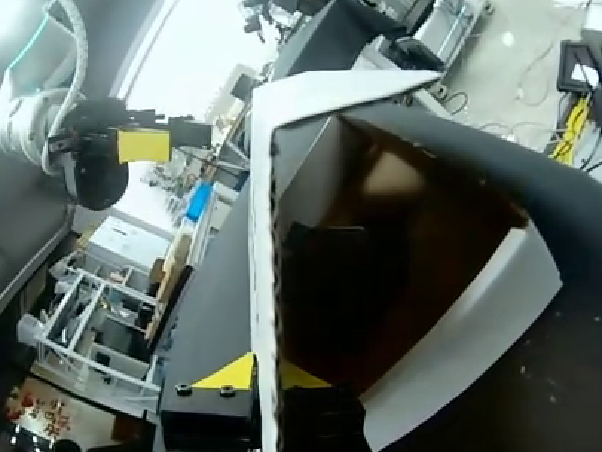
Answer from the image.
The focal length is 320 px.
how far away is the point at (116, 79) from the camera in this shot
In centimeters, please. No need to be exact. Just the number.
353
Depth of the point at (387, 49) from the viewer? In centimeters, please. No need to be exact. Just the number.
148
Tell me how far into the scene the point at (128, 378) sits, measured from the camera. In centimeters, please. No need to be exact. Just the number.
241
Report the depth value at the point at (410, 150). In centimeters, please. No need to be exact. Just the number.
19
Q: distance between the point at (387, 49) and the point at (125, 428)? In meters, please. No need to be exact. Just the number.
4.19
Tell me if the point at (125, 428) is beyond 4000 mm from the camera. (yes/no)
no
